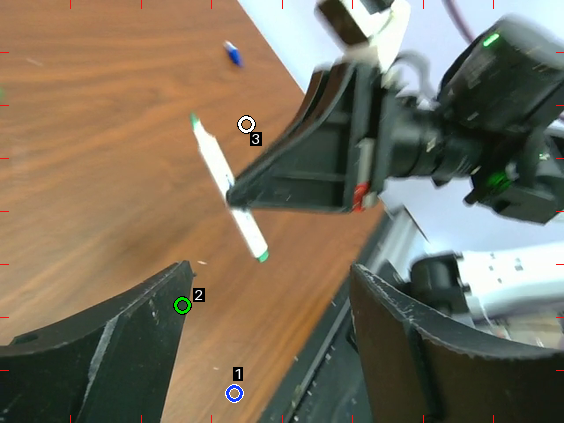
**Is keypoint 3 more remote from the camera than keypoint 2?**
Yes.

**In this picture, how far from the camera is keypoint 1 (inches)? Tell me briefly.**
I'd estimate 13.6 inches.

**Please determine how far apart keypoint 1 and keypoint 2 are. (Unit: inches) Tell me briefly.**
Roughly 10.1 inches.

